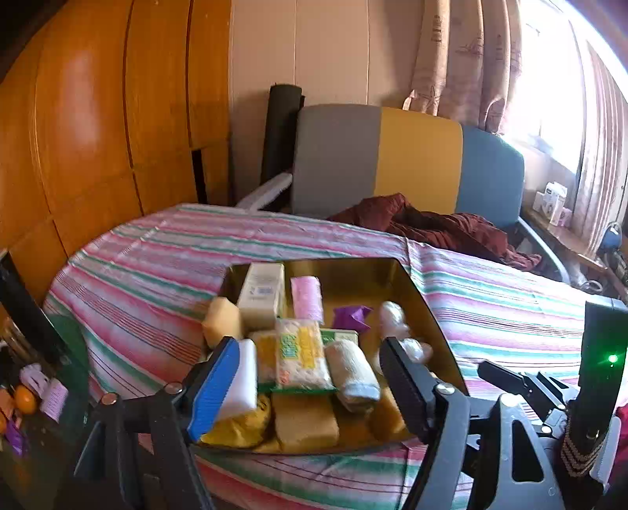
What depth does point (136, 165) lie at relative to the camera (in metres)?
0.687

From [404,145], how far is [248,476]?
111.5 cm

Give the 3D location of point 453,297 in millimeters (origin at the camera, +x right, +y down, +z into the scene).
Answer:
(263, 42, 380)

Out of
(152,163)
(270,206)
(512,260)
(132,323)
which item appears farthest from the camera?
(270,206)

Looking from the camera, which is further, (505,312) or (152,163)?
(152,163)

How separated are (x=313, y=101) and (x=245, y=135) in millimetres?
459

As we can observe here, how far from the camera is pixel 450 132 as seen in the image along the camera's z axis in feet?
2.560

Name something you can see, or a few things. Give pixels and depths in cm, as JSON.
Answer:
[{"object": "yellow label", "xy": [300, 355], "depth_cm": 22.6}]

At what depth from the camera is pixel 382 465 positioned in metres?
0.176

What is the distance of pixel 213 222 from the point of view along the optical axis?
611 millimetres

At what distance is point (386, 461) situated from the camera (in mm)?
179

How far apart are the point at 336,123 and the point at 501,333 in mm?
1000

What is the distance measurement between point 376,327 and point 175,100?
1.177 metres

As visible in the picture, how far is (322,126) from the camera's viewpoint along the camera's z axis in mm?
934

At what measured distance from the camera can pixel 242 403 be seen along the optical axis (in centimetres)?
16.8

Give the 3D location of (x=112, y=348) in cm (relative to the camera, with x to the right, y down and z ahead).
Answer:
(-30.7, 11.6, 27.4)

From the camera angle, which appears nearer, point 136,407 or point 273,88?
point 136,407

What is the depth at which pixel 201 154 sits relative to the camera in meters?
1.024
